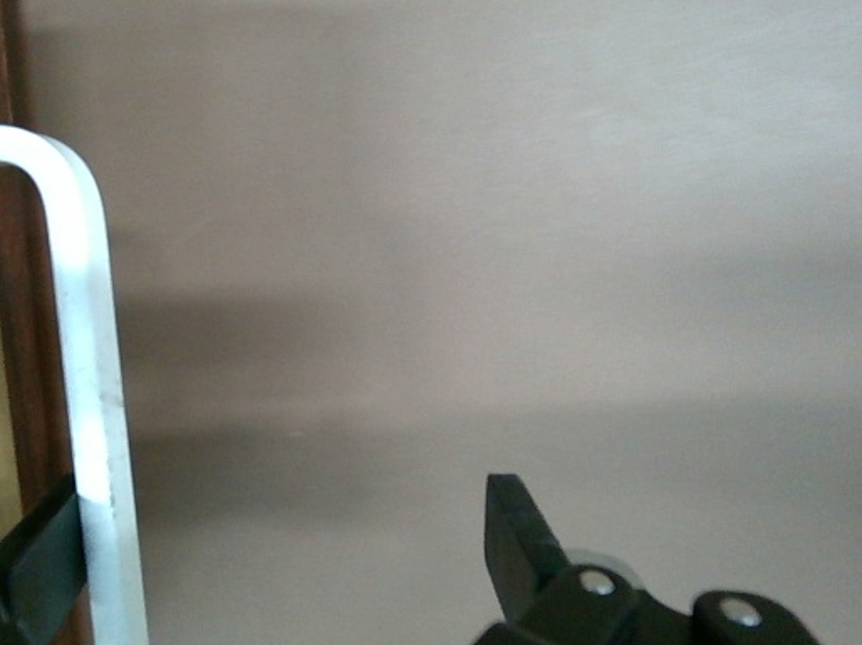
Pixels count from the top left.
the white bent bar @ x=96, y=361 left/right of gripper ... left
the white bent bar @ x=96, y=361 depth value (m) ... 0.129
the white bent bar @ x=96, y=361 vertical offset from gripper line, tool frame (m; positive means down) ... -0.047
